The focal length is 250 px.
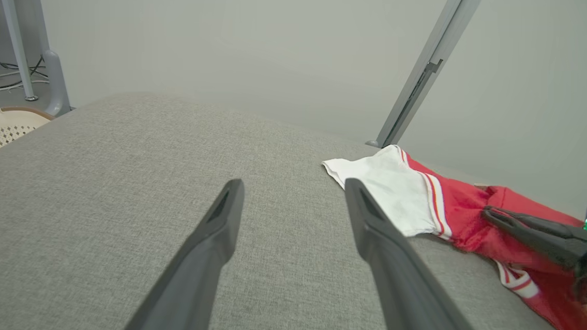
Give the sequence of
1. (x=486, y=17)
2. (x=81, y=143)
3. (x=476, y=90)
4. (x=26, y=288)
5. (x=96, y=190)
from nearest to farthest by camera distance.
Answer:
1. (x=26, y=288)
2. (x=96, y=190)
3. (x=81, y=143)
4. (x=486, y=17)
5. (x=476, y=90)

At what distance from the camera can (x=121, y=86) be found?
0.731 m

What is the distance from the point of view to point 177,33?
25.22 inches

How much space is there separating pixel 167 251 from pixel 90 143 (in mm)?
167

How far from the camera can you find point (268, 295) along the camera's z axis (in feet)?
0.561

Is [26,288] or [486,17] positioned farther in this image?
[486,17]

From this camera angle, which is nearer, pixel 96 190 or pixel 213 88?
pixel 96 190

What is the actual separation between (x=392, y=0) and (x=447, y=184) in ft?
1.615

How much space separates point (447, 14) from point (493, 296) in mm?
612

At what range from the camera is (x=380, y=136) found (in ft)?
2.479

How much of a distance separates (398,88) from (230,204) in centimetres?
68.9

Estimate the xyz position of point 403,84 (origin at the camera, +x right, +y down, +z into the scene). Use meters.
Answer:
(0.290, -0.213, 0.663)

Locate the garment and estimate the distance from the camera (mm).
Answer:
(455,208), 255 mm

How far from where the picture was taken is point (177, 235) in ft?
0.631

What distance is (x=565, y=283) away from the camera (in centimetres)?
20.5

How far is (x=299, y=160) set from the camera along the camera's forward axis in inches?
12.38

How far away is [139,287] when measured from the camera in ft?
0.517

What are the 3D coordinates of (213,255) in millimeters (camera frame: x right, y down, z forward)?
(-23, 27, 75)
